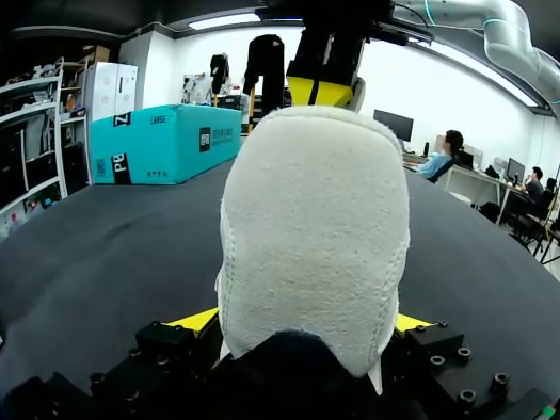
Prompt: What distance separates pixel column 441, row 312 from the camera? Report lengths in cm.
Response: ~13 cm.

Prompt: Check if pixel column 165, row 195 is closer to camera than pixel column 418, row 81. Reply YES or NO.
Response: YES.

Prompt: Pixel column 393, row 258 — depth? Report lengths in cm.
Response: ~6 cm.

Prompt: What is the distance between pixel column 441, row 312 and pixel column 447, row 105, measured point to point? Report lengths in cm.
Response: ~381 cm.

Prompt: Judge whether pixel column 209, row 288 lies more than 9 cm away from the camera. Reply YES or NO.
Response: YES.

